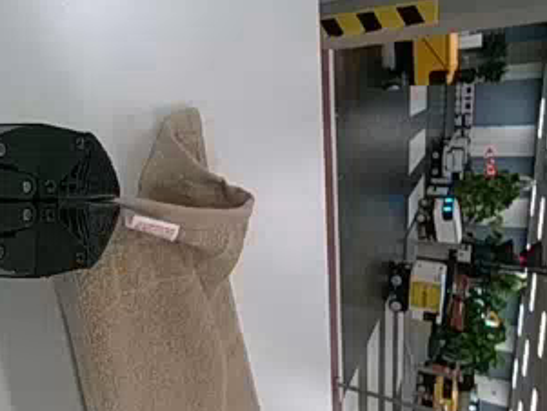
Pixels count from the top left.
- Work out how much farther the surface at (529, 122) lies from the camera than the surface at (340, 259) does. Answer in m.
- Around 9.80 m, I think.
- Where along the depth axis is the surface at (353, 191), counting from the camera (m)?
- Somewhere near 3.79 m.
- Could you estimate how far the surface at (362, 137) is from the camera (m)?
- 3.98 m or so.
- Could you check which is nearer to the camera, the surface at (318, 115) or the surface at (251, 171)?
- The surface at (251, 171) is the nearer one.
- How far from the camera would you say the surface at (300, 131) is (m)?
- Looks like 0.50 m.
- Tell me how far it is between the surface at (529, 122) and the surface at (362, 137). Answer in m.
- Around 12.22 m.
